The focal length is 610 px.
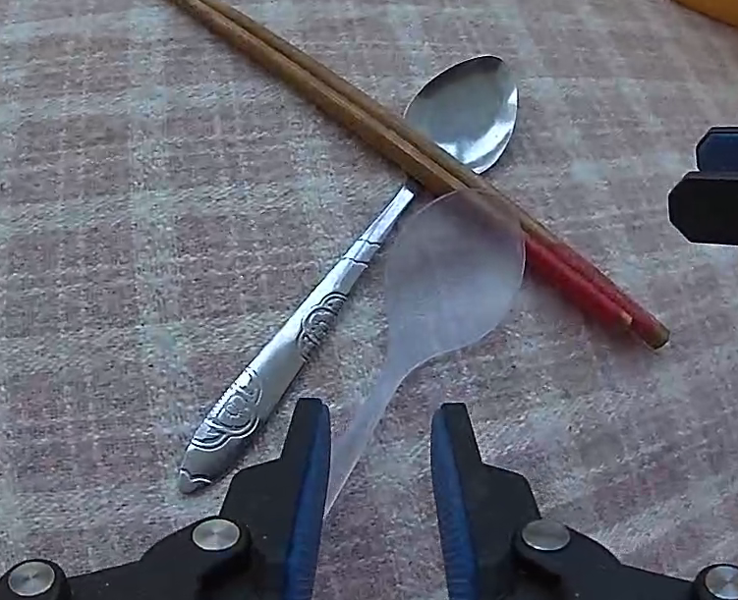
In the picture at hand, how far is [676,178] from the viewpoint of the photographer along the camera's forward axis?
8.50 inches

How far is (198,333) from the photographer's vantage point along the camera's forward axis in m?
0.15

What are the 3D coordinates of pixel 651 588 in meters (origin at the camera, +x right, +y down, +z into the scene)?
(0.038, 0.040, 0.070)

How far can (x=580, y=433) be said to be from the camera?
16.3 centimetres

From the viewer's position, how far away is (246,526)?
0.08 metres

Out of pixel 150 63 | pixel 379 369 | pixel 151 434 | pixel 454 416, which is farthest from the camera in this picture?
pixel 150 63

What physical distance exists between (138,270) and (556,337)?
120mm

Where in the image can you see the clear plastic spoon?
(439, 275)

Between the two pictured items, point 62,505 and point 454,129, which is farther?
point 454,129

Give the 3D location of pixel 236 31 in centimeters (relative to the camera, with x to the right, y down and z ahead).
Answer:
(-4.5, -8.9, 18.4)

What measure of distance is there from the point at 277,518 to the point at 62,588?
34 millimetres

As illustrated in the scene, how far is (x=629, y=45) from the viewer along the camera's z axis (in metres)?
0.25

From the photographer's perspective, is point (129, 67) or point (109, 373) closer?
point (109, 373)

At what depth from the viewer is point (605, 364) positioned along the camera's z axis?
174 mm

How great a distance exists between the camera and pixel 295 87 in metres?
0.19

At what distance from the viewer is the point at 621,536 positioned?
0.15 metres

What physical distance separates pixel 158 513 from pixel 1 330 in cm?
6.2

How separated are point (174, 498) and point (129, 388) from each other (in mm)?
29
